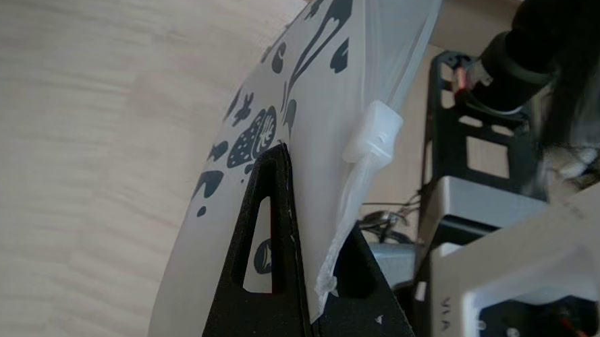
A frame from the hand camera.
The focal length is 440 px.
the point at (34, 301) range from camera: 8.0 inches
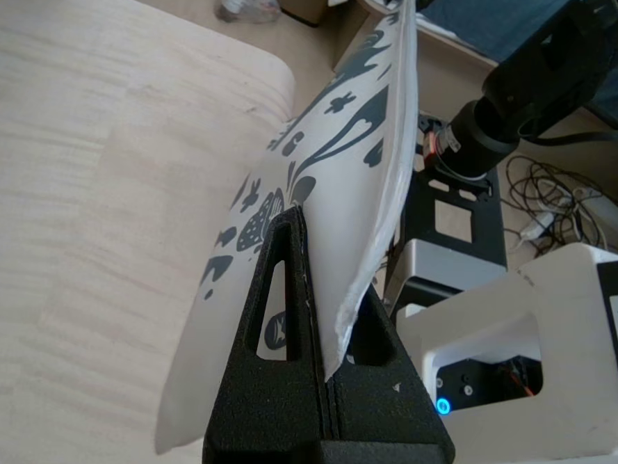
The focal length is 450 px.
the point at (274, 91) range from camera: 14.4 inches
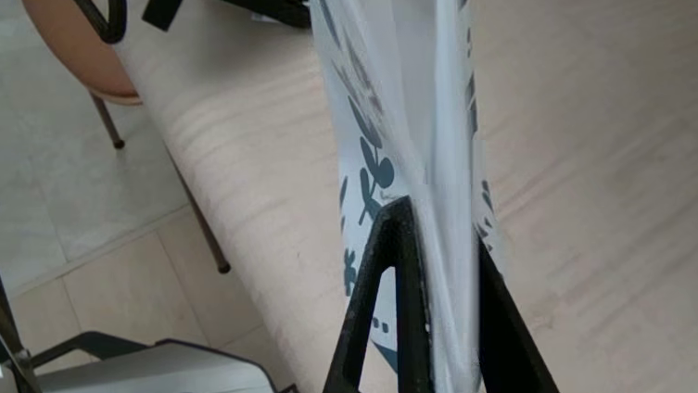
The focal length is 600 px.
the point at (678, 388) range from camera: 10.1 inches
